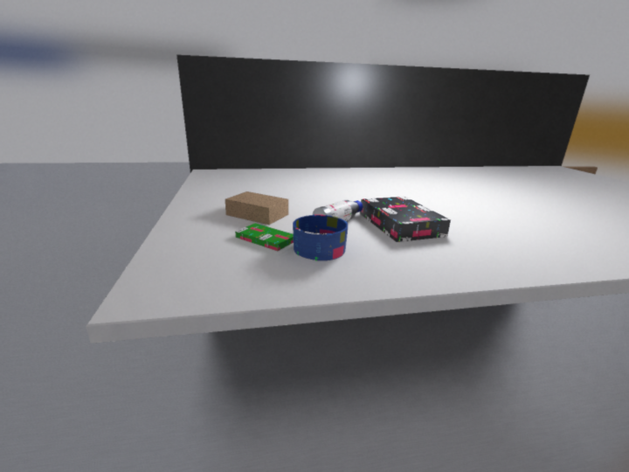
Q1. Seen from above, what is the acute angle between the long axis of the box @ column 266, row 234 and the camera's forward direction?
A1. 58 deg

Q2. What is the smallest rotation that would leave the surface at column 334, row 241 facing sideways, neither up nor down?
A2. 2 deg

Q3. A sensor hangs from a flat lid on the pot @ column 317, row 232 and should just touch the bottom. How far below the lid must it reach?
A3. 50 millimeters

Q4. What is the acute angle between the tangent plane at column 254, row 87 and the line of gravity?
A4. 0 deg

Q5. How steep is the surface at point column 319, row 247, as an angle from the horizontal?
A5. 88 deg

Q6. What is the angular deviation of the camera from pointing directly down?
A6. 67 deg

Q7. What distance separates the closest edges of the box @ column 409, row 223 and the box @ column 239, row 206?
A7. 179 millimeters

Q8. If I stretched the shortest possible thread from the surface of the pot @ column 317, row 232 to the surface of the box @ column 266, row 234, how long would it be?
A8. 7 millimeters

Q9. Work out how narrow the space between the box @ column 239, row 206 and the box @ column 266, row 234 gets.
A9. 35 millimeters

